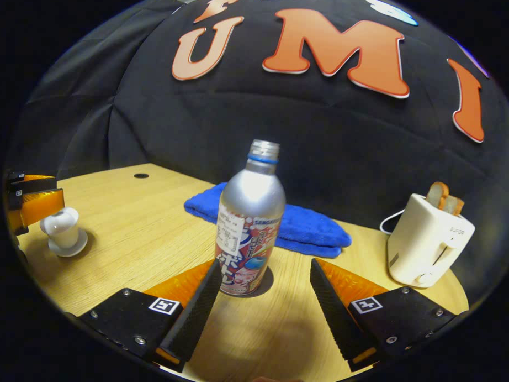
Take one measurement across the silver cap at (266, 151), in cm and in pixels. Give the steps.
Actual size ~ 2.2 cm
Opposite edges: (250, 149), (278, 153)
Size in pixels = sqrt((278 - 250)**2 + (153 - 149)**2) = 28 px
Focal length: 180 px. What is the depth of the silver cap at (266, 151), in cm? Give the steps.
Depth = focal length * actual size / size in pixels = 180 * 2.2 / 28 = 14.1 cm
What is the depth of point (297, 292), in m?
0.192
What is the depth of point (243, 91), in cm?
36.5
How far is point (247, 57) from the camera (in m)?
0.315
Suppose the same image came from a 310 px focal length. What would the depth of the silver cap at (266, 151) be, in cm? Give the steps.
Depth = focal length * actual size / size in pixels = 310 * 2.2 / 28 = 24.4 cm
